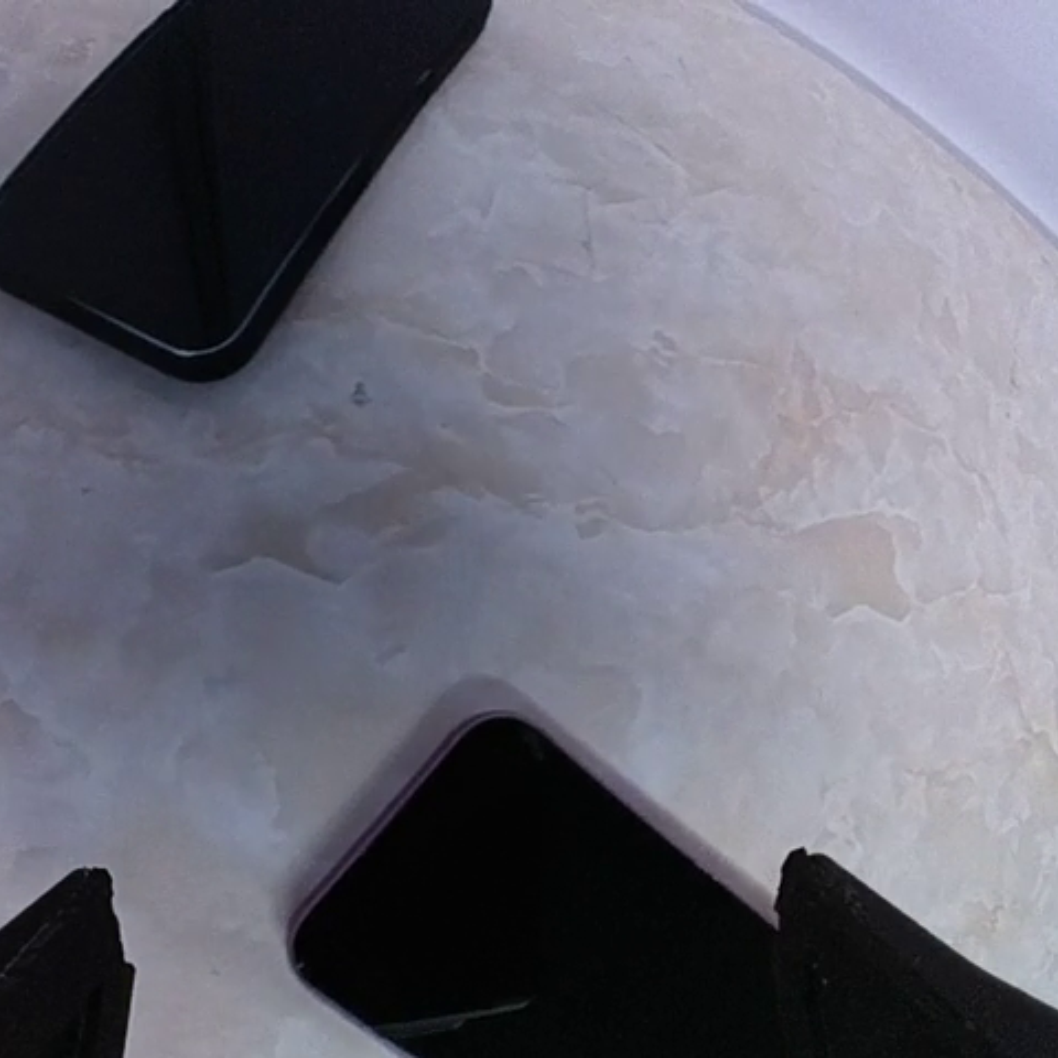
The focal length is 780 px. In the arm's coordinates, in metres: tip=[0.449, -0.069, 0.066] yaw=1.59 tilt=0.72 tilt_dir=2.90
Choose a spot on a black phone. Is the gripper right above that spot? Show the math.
Black phone: at (164, 221)
Spot straight below the gripper: (389, 851)
Gap right in the image ≈ -0.051 m
Gap up in the image ≈ 0.132 m
Image right, in the arm's axes = (cos(yaw), sin(yaw)) = (cos(1.59), sin(1.59)) = (-0.019, 1.000)
Image up, in the arm's axes = (-sin(yaw), cos(yaw)) = (-1.000, -0.019)
Move = gap right * image right + gap up * image up = -0.051 * (-0.019, 1.000) + 0.132 * (-1.000, -0.019) = (-0.131, -0.054) m
Goal = tip + move = (0.449, -0.069) + (-0.131, -0.054) = (0.318, -0.123) m
Distance to move = sqrt((-0.131)^2 + (-0.054)^2) = 0.142 m
Lined up (within 0.02 m)? 0.142 >= 0.02, so no
